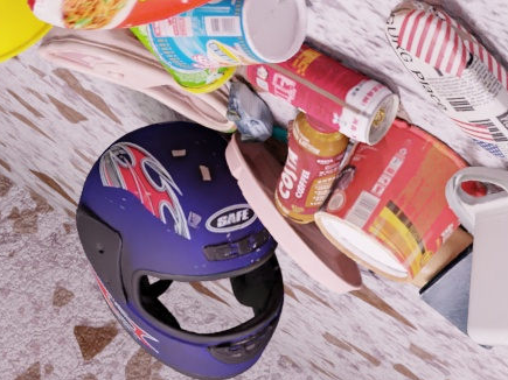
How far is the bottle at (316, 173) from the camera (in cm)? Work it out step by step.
Edges: (326, 124), (285, 217)
Real size ≈ 10.0 cm
Size in pixels = √((326 − 285)² + (217 − 124)²) = 102 px
Focal length ≈ 1070 px
Depth = focal length × real size / size in pixels = 1070 × 10.0 / 102 = 104.9 cm
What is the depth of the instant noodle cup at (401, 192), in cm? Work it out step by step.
Edges: (439, 140), (370, 270)
Real size ≈ 13.8 cm
Size in pixels = √((439 − 370)² + (270 − 140)²) = 147 px
Depth = focal length × real size / size in pixels = 1070 × 13.8 / 147 = 100.4 cm
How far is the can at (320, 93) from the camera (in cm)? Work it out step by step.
Edges: (247, 66), (383, 137)
Real size ≈ 13.4 cm
Size in pixels = √((383 − 247)² + (137 − 66)²) = 153 px
Depth = focal length × real size / size in pixels = 1070 × 13.4 / 153 = 93.7 cm
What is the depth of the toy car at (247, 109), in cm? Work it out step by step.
Edges: (229, 81), (270, 137)
Real size ≈ 7.5 cm
Size in pixels = √((270 − 229)² + (137 − 81)²) = 69 px
Depth = focal length × real size / size in pixels = 1070 × 7.5 / 69 = 116.3 cm
